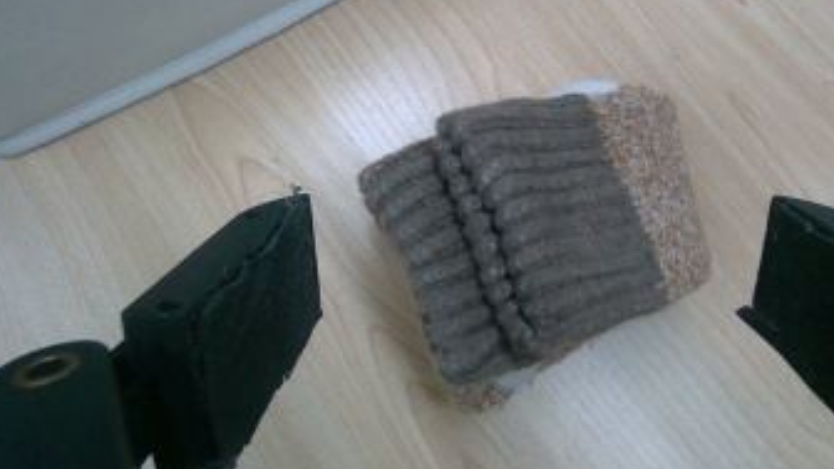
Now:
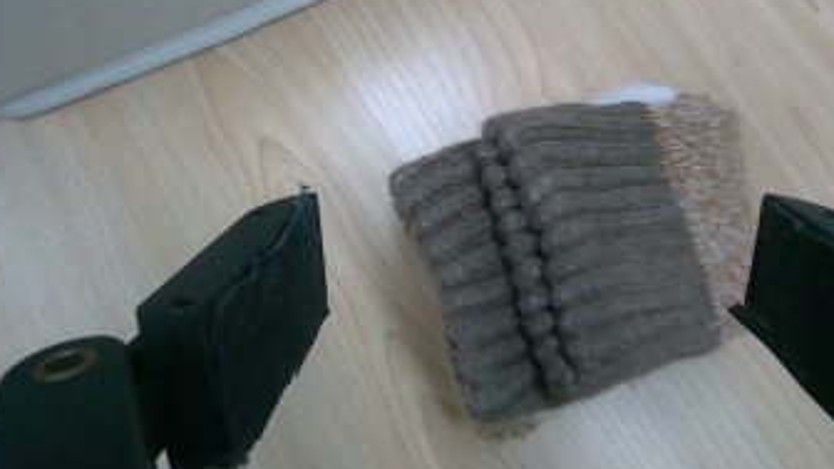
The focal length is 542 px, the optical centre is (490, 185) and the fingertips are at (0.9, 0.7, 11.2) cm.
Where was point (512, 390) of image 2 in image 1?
[480, 353]
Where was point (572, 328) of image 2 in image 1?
[527, 291]
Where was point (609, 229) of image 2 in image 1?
[558, 206]
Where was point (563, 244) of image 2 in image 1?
[514, 219]
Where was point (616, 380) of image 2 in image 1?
[574, 337]
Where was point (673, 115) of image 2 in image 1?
[611, 103]
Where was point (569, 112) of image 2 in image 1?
[514, 106]
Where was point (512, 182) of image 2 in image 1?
[465, 169]
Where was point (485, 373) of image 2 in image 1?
[454, 339]
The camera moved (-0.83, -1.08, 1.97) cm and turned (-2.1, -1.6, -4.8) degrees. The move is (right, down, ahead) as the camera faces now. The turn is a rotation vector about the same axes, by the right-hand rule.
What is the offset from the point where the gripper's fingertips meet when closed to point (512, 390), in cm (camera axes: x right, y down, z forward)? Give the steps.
Same point in image 1: (480, 353)
Lens distortion: small
Without the rotation = (480, 353) rotated by (2.1, 1.6, 4.8) degrees = (482, 331)
Disparity in y = 331 - 390 = -59 px
Pixels from centre = 331 - 185 = 146 px
Depth = (focal length * move down - pixels from centre * move ahead) / disparity = (542 * (-1.08) - 146 * 1.97) / (-59) = (-585.36 - 287.62) / (-59) = -872.98 / (-59) = 14.8 cm
Right of the camera = (x - centre x) * depth / focal length = (512 - 490) * 14.8 / 542 = 0.6 cm
Down from the camera = (y - centre y) * depth / focal length = (390 - 185) * 14.8 / 542 = 5.6 cm
From the fingertips = (right, down, depth) - fingertips = (0.6, 5.6, 14.8) - (0.9, 0.7, 11.2) = (-0.3, 4.9, 3.6) cm
If I closed now, would that point be between the fingertips? no
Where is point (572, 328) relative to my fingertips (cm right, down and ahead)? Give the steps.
Same point in image 1: (527, 291)
Lens distortion: small
Without the rotation = (527, 291) rotated by (2.1, 1.6, 4.8) degrees = (534, 274)
Disparity in y = 274 - 328 = -54 px
Pixels from centre = 274 - 185 = 89 px
Depth = (focal length * move down - pixels from centre * move ahead) / disparity = (542 * (-1.08) - 89 * 1.97) / (-54) = (-585.36 - 175.33) / (-54) = -760.69 / (-54) = 14.1 cm
Right of the camera = (x - centre x) * depth / focal length = (572 - 490) * 14.1 / 542 = 2.1 cm
Down from the camera = (y - centre y) * depth / focal length = (328 - 185) * 14.1 / 542 = 3.7 cm
From the fingertips = (right, down, depth) - fingertips = (2.1, 3.7, 14.1) - (0.9, 0.7, 11.2) = (1.2, 3.0, 2.9) cm
If I closed now, would that point be between the fingertips? no
